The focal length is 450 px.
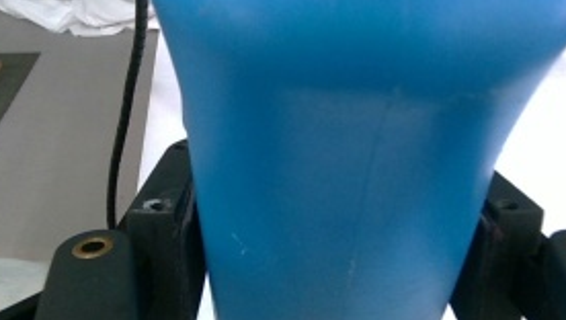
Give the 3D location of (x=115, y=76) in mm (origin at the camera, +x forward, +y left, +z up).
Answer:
(1579, 603, 300)

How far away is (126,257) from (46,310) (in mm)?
14

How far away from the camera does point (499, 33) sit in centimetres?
4.1

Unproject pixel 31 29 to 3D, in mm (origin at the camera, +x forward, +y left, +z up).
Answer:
(1800, 1046, 542)

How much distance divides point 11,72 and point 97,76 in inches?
12.68

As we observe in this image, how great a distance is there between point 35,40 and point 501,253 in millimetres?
2027

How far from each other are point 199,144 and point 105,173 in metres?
1.281

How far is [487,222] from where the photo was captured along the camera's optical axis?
77mm

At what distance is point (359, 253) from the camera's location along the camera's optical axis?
0.205ft

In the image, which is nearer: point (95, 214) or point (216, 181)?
point (216, 181)

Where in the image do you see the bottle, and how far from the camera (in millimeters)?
[370, 103], 45 millimeters

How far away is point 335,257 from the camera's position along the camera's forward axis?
0.208 feet

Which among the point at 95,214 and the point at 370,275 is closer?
the point at 370,275

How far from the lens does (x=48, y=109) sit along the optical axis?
143.5 cm

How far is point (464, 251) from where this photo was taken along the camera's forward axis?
0.074 m

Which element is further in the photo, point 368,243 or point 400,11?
point 368,243

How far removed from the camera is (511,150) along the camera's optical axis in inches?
15.17

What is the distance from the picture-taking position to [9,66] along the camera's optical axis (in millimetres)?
1608
